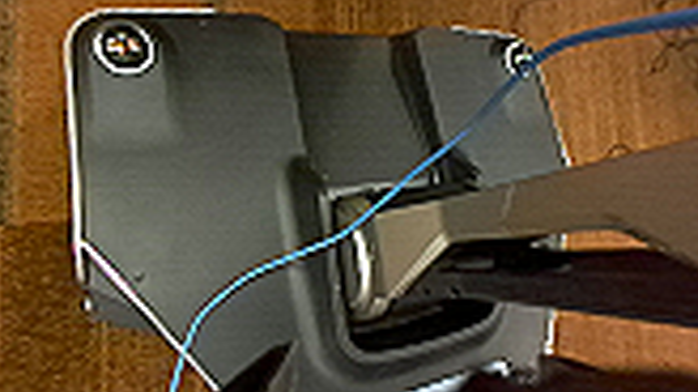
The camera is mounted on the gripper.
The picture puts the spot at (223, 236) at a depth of 39 centimeters.
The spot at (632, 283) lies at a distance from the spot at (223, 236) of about 33 centimeters.
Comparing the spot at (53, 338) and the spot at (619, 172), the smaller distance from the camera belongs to the spot at (619, 172).
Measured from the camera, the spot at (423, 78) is 53 centimeters away.
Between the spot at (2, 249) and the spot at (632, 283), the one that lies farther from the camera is the spot at (2, 249).
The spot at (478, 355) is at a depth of 46 centimeters.
